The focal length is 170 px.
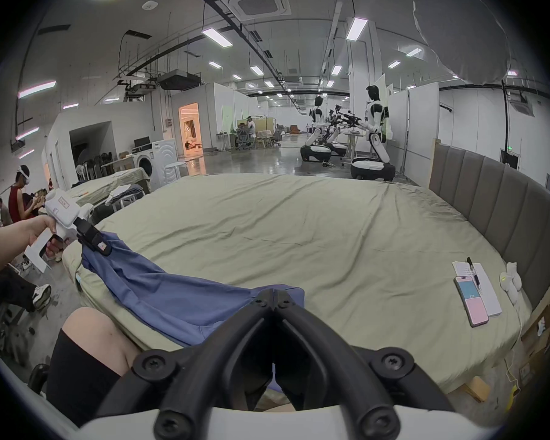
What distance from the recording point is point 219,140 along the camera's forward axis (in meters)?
6.839

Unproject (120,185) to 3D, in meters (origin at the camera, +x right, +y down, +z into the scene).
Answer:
(-1.666, -0.374, 1.364)

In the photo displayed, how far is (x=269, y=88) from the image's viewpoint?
6.766 meters

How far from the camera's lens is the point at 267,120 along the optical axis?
7.067 m

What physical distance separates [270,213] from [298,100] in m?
8.332

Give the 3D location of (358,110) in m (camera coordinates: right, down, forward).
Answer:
(2.853, -3.712, 4.708)

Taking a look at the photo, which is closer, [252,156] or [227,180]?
[227,180]

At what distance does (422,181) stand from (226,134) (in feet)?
23.603

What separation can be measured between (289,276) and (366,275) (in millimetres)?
186

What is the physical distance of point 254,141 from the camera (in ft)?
22.484

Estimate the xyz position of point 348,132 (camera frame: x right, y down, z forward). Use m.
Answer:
(1.683, -2.004, 3.440)

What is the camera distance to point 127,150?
490.7 centimetres

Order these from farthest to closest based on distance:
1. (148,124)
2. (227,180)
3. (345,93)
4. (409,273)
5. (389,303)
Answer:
1. (345,93)
2. (148,124)
3. (227,180)
4. (409,273)
5. (389,303)

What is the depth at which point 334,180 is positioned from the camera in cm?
106.4

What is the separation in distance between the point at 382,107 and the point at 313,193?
86.54 inches

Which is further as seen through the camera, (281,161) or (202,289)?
(281,161)

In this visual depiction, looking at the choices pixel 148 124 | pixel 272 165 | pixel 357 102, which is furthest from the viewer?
pixel 148 124

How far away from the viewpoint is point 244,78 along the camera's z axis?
649.3 centimetres

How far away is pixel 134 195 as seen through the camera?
119.9cm

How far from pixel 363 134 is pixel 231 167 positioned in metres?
3.258

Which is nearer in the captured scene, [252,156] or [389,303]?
[389,303]

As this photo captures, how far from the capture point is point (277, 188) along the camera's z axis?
92.3cm

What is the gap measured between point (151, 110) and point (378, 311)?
9208 mm
